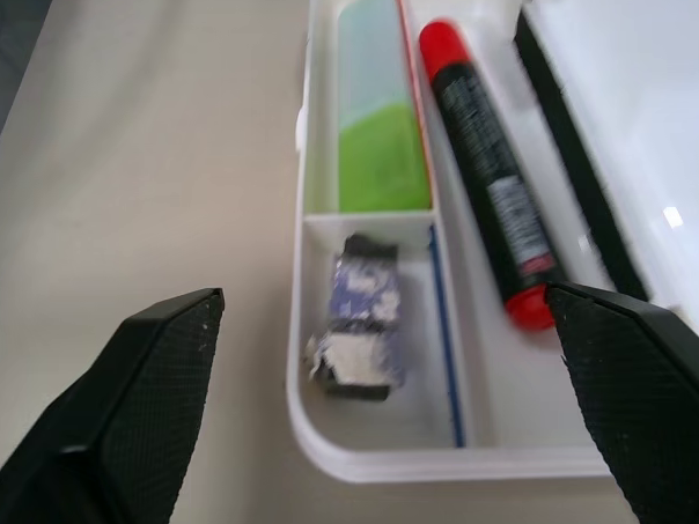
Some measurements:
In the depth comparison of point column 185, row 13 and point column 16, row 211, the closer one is point column 16, row 211.
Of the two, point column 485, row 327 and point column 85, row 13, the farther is point column 85, row 13.
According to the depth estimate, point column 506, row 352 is 0.125 metres from the camera.
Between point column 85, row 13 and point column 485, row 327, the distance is 0.234 metres.
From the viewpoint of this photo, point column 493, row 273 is 0.131 metres away.
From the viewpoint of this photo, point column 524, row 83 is 0.176 metres away.
